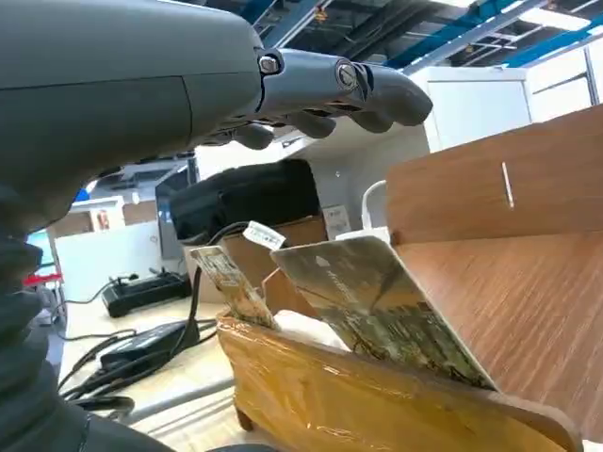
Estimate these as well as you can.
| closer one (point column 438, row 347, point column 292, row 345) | point column 438, row 347 |
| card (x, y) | column 375, row 310 |
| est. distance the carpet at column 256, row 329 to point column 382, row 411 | not visible |
